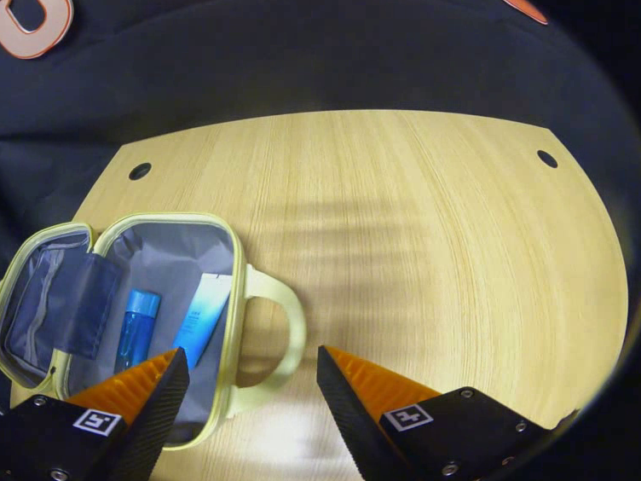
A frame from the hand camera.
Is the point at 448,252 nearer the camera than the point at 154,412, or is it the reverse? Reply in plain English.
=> I'd say the point at 154,412.
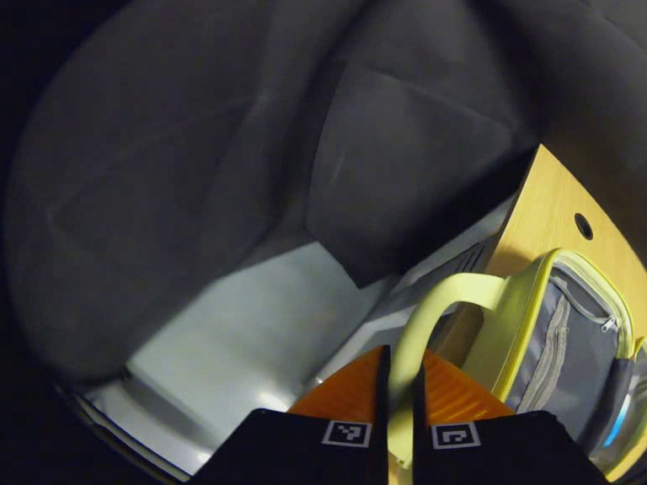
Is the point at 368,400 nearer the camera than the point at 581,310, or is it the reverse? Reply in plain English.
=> I'd say the point at 368,400.
